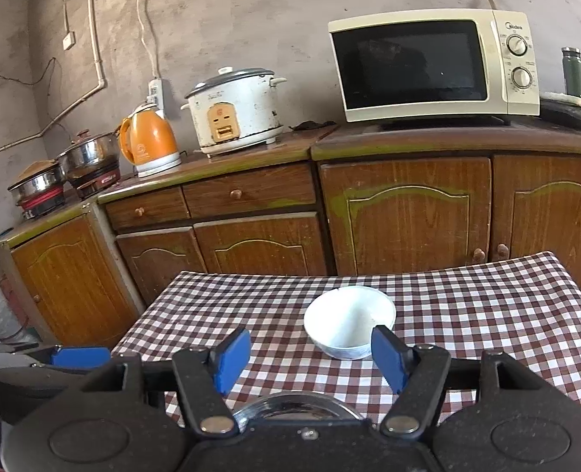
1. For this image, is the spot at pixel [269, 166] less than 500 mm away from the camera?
No
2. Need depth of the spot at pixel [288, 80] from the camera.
About 1060 mm
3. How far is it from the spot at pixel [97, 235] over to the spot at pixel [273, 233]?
About 663 mm
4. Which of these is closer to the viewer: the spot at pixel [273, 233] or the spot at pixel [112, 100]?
The spot at pixel [273, 233]
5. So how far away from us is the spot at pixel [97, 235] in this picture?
About 970 mm
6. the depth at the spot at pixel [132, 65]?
About 1215 mm
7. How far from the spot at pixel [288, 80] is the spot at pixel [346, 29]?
About 510 mm
